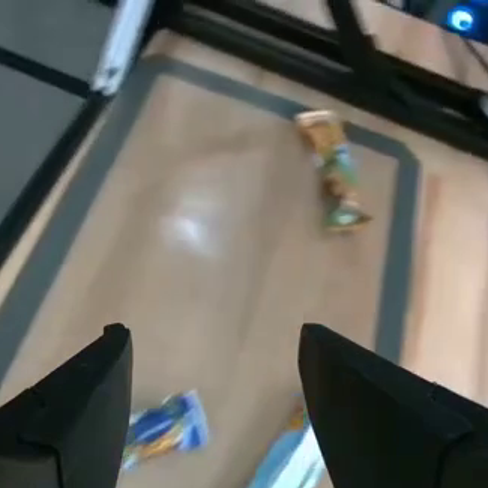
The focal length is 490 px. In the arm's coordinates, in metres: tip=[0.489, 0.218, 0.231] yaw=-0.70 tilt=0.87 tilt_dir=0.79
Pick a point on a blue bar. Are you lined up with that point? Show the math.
Blue bar: pixel (159, 425)
Where the gripper would land if lowered straight down: (161, 474)
Gap right in the image ≈ -0.003 m
Gap up in the image ≈ 0.025 m
Image right, in the arm's axes = (cos(yaw), sin(yaw)) = (cos(-0.70), sin(-0.70)) = (0.765, -0.644)
Image up, in the arm's axes = (-sin(yaw), cos(yaw)) = (0.644, 0.765)
Move = gap right × image right + gap up × image up = -0.003 × (0.765, -0.644) + 0.025 × (0.644, 0.765) = (0.014, 0.021) m
Target = tip + move = (0.489, 0.218) + (0.014, 0.021) = (0.503, 0.239) m
Distance to move = √(0.014² + 0.021²) = 0.025 m
Lined up (within 0.02 m)? 0.025 ≥ 0.02, so no
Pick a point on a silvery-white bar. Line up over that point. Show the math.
Silvery-white bar: pixel (281, 466)
Where the gripper would land if lowered straight down: (161, 474)
Gap right in the image ≈ 0.074 m
Gap up in the image ≈ 0.004 m
Image right, in the arm's axes = (cos(yaw), sin(yaw)) = (cos(-0.70), sin(-0.70)) = (0.765, -0.644)
Image up, in the arm's axes = (-sin(yaw), cos(yaw)) = (0.644, 0.765)
Move = gap right × image right + gap up × image up = 0.074 × (0.765, -0.644) + 0.004 × (0.644, 0.765) = (0.059, -0.045) m
Target = tip + move = (0.489, 0.218) + (0.059, -0.045) = (0.548, 0.173) m
Distance to move = √(0.059² + (-0.045)²) = 0.074 m
Lined up before the move (within 0.02 m)? 0.074 ≥ 0.02, so no
